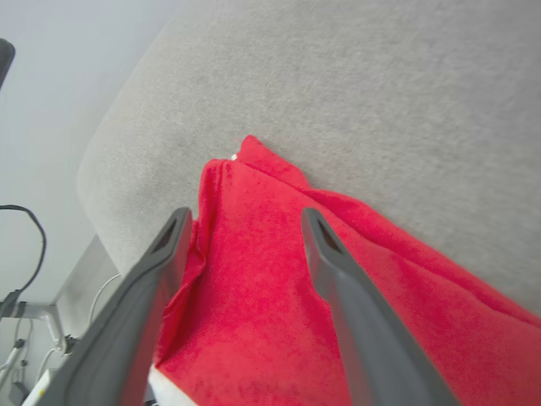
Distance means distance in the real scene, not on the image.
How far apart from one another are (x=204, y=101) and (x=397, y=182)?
22.7 cm

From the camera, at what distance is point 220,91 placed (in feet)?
0.961

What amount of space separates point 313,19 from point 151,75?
286mm

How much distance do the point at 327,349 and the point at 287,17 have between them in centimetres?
30.6

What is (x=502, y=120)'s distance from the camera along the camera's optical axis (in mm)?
149

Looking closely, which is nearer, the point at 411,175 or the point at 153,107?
the point at 411,175

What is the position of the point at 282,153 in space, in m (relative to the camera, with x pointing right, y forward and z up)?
(0.009, 0.216, 0.039)

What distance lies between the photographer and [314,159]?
198 millimetres

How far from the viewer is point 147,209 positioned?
29.1 centimetres

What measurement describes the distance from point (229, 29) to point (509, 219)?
1.151 ft

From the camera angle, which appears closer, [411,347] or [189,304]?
[411,347]

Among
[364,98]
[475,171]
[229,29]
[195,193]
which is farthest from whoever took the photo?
[229,29]

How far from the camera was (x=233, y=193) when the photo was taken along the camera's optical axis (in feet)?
0.640

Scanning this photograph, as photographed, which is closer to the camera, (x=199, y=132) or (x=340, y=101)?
(x=340, y=101)

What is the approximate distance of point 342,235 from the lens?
0.152 m

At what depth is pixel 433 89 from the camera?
0.174 metres

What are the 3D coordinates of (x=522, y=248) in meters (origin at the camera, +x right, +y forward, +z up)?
(0.110, 0.126, -0.020)

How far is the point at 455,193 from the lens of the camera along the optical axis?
0.147m

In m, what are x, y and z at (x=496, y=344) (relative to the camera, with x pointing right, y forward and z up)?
(0.090, 0.114, -0.056)

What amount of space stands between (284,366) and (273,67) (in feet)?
0.808

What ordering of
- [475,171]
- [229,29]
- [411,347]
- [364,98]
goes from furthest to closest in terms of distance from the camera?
[229,29] → [364,98] → [475,171] → [411,347]

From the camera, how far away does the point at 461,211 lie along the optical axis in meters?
0.143

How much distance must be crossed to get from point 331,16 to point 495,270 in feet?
0.781
